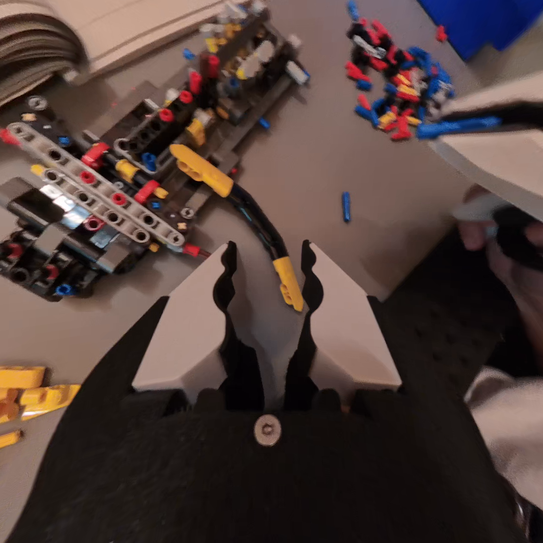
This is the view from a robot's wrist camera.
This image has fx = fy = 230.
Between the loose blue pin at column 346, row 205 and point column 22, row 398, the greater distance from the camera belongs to the loose blue pin at column 346, row 205.
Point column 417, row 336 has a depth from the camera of seventeen centimetres.
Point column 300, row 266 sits seventeen centimetres from the camera.
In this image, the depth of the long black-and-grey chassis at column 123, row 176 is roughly twelve centimetres.
